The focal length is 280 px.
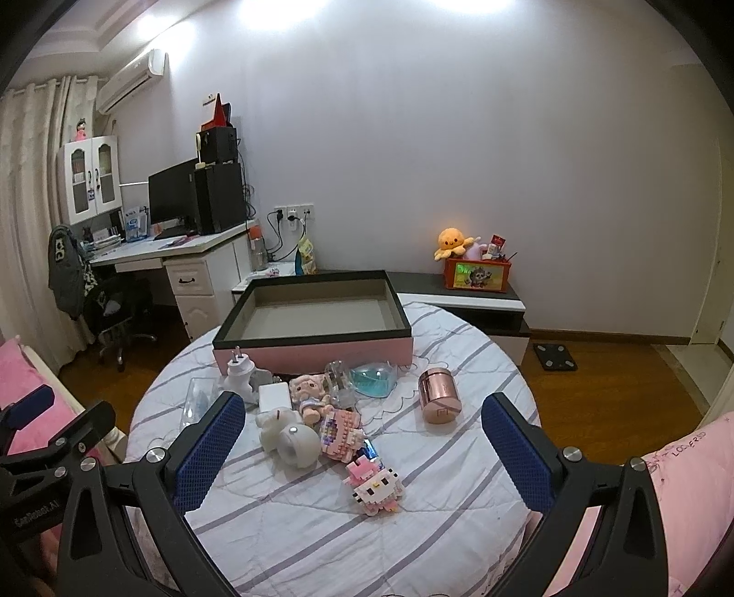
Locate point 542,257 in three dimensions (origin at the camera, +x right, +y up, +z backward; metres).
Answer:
(1.049, 0.332, -1.380)

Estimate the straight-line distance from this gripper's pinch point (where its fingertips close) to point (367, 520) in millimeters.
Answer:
160

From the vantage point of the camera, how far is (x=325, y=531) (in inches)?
7.49

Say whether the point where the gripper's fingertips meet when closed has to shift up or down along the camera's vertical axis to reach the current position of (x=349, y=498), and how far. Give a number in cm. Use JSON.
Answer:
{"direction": "down", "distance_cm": 13.2}

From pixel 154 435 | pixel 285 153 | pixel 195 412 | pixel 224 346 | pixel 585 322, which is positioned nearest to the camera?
pixel 195 412

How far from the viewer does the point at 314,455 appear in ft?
0.810

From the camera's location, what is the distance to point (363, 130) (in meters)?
1.247

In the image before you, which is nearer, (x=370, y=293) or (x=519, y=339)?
(x=370, y=293)

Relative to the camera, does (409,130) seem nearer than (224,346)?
No

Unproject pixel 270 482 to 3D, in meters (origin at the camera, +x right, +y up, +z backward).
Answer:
(-0.089, -0.165, -0.233)

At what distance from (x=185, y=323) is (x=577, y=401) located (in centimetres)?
215.1

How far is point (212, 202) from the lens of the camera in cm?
122.2

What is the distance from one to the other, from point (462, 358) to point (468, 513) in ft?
0.775

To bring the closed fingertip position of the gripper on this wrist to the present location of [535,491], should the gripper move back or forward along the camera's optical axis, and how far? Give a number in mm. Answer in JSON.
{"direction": "back", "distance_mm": 69}

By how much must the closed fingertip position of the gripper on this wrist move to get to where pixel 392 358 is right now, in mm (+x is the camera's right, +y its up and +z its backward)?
(42, -24, -258)

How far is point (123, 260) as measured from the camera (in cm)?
123.3

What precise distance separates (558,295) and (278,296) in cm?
166.0

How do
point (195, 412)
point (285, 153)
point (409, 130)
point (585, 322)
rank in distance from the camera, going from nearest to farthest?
point (195, 412) → point (409, 130) → point (285, 153) → point (585, 322)

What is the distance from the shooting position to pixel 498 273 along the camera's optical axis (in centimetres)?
127.1

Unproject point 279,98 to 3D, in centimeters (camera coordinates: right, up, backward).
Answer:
(-45.9, 121.2, -119.9)

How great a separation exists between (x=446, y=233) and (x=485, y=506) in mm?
1289

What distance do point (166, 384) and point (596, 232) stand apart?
2.019 m

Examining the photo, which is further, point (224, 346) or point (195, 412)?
point (224, 346)

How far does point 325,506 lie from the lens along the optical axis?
0.213 meters

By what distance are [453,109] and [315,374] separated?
1.447 metres

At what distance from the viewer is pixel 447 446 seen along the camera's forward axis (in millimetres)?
267

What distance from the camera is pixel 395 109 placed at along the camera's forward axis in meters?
1.166
